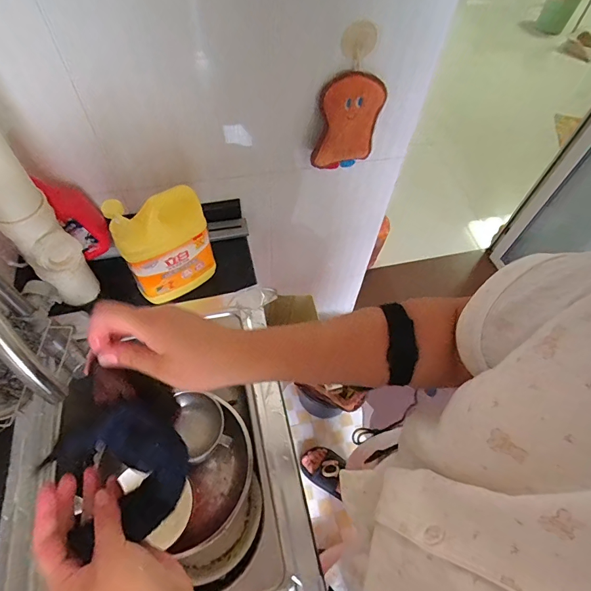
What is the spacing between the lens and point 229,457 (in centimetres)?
66.8

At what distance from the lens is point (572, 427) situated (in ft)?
0.655

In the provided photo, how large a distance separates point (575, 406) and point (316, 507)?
123.4 cm

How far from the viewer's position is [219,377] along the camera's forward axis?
1.102ft

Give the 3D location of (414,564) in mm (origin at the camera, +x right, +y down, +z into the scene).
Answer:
(82, 186, 268)

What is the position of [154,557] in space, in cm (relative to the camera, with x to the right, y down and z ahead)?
(-11.4, 21.2, 31.3)

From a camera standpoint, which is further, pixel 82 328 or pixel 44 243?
pixel 82 328

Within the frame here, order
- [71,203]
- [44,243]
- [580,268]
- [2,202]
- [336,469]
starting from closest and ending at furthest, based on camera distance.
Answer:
[580,268] → [2,202] → [44,243] → [71,203] → [336,469]

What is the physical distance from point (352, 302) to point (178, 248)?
0.840 meters

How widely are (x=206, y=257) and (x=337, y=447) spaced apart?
3.129 ft

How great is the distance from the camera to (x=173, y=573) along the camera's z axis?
31.3cm

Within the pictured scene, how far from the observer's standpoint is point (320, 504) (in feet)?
4.141

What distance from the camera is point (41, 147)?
2.180ft

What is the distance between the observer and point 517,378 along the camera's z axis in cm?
23.0

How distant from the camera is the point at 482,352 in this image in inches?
12.41

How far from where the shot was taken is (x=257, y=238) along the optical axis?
98.8 cm

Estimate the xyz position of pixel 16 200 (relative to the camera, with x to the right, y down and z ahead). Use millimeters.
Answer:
(-391, -133, 543)

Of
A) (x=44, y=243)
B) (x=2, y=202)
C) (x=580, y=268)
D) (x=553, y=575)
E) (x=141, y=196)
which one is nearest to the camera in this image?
(x=553, y=575)

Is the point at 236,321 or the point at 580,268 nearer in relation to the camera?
the point at 580,268

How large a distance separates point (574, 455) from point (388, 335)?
0.576 feet

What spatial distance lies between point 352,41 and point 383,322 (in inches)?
20.05

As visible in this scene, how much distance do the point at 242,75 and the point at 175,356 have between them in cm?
64.7

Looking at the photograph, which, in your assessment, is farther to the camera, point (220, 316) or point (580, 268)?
point (220, 316)
